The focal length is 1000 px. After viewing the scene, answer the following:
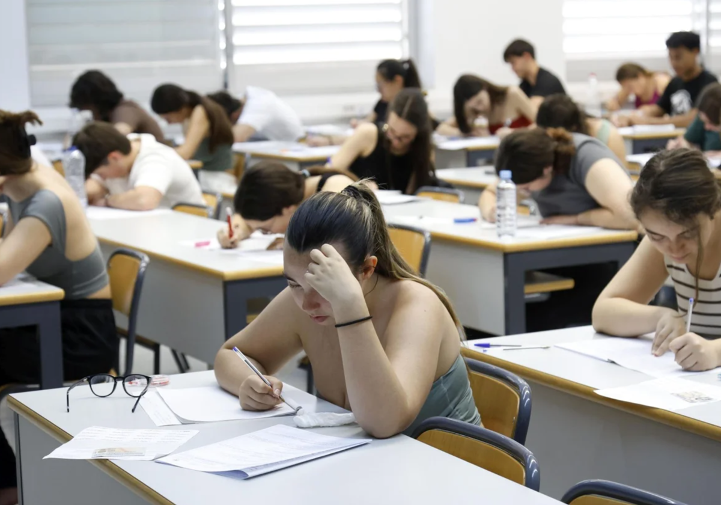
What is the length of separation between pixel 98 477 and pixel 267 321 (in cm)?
49

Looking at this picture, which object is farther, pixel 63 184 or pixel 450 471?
pixel 63 184

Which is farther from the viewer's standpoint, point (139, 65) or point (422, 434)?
point (139, 65)

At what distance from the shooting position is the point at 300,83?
8617 mm

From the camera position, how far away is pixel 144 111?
22.8 feet

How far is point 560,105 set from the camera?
4.43 metres

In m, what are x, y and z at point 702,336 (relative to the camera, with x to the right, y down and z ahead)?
(0.84, 0.21, 2.45)

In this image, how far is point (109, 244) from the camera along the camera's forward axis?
4184 mm

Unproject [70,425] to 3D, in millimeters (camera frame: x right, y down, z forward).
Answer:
(-548, 327, 1890)

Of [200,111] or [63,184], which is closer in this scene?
[63,184]

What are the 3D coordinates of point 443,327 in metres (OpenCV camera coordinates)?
(0.16, 0.14, 1.91)

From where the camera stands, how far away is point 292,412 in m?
1.92

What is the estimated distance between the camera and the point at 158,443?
5.80ft

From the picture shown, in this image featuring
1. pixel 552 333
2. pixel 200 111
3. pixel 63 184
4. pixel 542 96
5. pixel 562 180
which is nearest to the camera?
pixel 552 333

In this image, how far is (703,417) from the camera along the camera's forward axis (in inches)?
72.6

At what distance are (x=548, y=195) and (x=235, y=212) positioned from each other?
4.03 ft

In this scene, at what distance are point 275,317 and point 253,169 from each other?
1.49m

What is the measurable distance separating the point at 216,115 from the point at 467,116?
1.87 m

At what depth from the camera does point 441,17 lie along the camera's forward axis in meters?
8.88

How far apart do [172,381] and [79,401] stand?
0.71 ft

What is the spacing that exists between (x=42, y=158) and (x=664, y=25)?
735 cm

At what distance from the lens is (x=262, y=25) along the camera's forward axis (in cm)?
841

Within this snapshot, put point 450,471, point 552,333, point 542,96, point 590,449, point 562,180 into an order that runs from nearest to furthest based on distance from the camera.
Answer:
point 450,471 → point 590,449 → point 552,333 → point 562,180 → point 542,96
